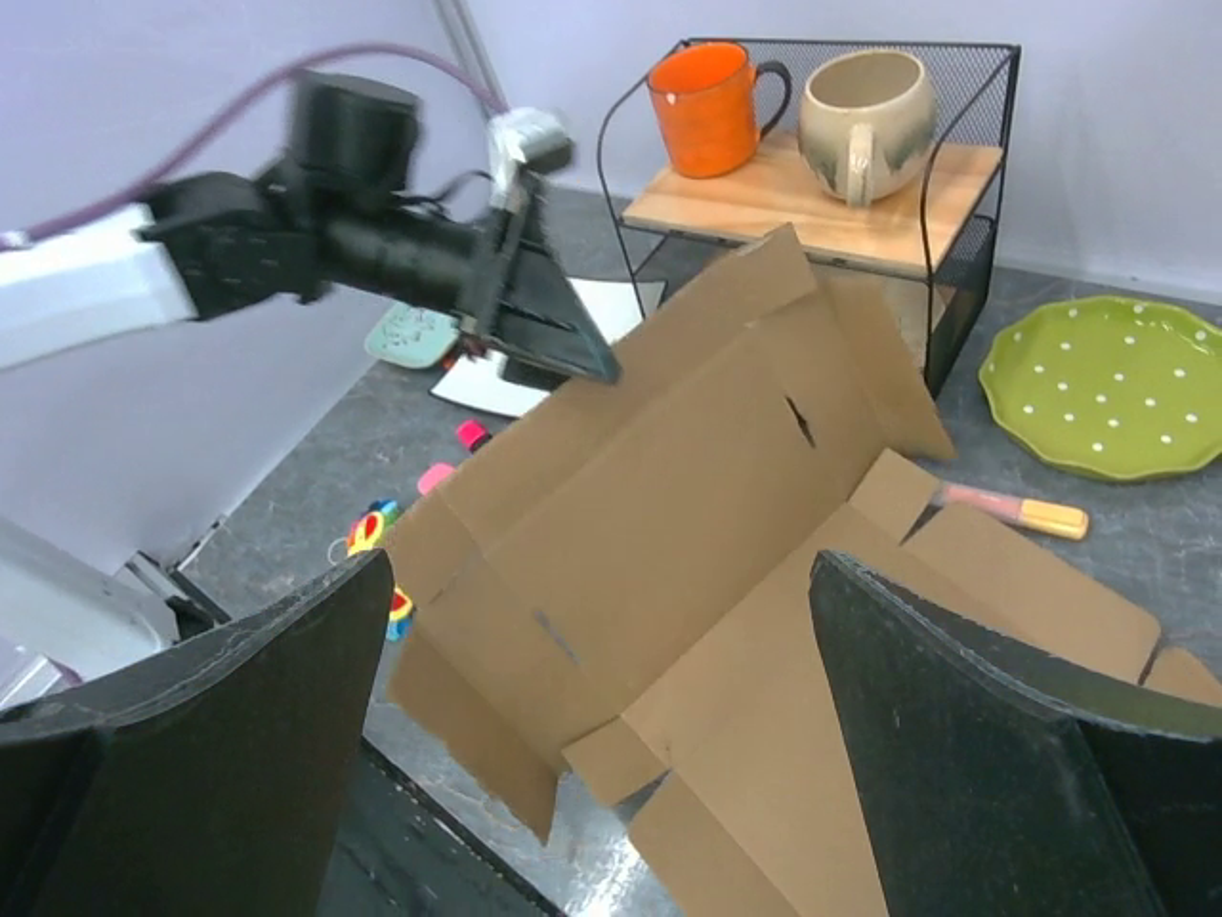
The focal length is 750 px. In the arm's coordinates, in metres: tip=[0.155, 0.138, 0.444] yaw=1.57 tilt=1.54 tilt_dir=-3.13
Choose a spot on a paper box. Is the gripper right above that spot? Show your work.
Paper box: at (604, 574)
Spot straight below the gripper: (801, 897)
Offset right in the image ≈ -0.100 m
Offset up in the image ≈ 0.199 m
Image right, in the arm's axes = (cos(yaw), sin(yaw)) = (cos(1.57), sin(1.57)) = (0.001, 1.000)
Image up, in the arm's axes = (-sin(yaw), cos(yaw)) = (-1.000, 0.001)
Move = offset right * image right + offset up * image up = -0.100 * (0.001, 1.000) + 0.199 * (-1.000, 0.001) = (-0.199, -0.100) m
Target = tip + move = (0.155, 0.138) + (-0.199, -0.100) = (-0.044, 0.038) m
Length of the move = sqrt((-0.199)^2 + (-0.100)^2) = 0.223 m
Lined up (within 0.02 m)? 0.223 >= 0.02, so no
